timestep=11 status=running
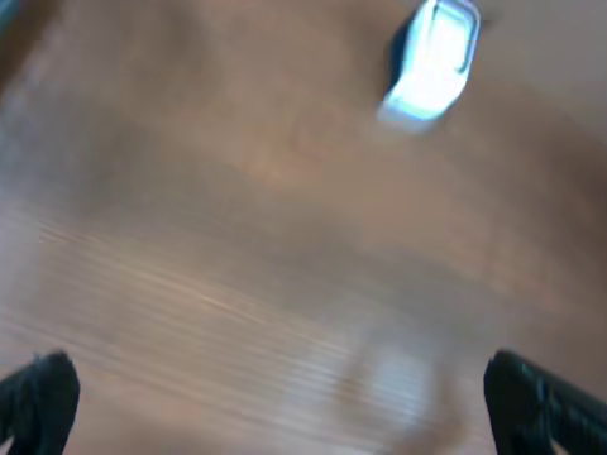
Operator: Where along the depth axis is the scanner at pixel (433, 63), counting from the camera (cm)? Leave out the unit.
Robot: 52.4
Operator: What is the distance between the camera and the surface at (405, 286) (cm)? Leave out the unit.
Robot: 50.4
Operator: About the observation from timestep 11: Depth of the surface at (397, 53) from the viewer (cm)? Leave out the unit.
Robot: 55.8
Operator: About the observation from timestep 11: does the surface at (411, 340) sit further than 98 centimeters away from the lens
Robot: nope
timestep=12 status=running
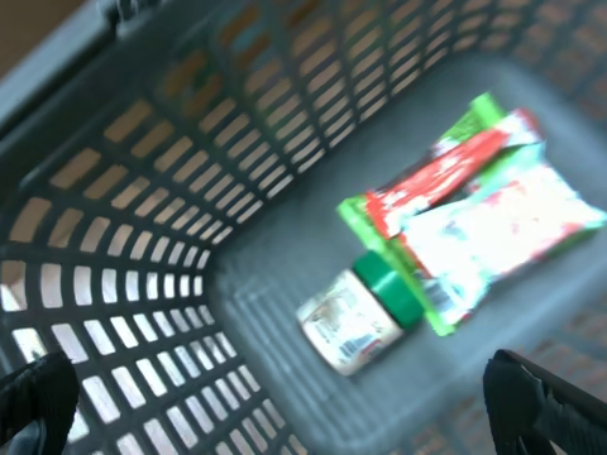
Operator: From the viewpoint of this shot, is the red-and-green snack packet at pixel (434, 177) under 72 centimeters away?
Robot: yep
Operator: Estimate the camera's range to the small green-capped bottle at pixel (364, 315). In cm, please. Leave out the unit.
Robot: 29.9
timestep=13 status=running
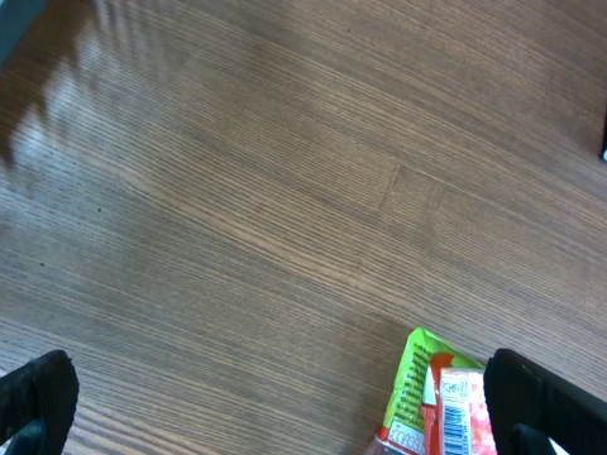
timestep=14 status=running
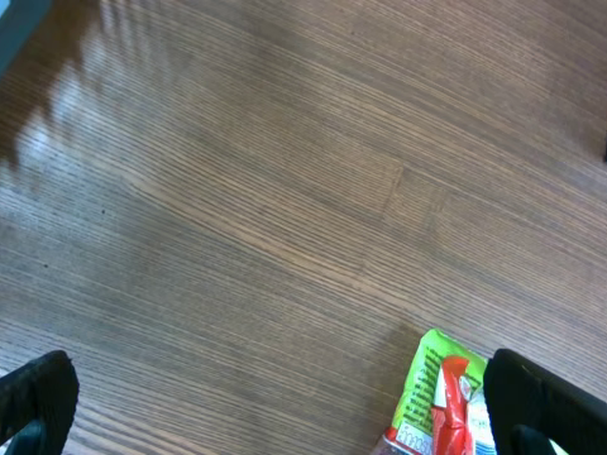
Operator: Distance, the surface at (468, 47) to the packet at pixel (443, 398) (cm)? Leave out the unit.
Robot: 25.5
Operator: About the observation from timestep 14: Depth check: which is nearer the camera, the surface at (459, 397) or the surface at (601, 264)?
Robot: surface at (459, 397)
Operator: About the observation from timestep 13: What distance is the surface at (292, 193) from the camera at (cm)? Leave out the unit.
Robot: 27.8
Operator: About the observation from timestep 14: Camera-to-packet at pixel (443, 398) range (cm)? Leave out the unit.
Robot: 25.5
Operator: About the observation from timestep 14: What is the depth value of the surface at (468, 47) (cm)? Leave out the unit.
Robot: 32.0
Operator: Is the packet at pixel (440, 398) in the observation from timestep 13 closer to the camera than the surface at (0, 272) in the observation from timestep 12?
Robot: nope
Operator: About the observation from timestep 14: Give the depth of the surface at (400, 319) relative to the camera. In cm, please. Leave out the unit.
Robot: 28.0
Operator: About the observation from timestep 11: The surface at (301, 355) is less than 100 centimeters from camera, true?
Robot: yep
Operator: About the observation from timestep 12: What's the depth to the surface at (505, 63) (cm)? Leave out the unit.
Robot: 37.8
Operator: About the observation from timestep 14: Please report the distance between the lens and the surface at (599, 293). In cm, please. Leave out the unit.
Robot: 31.9
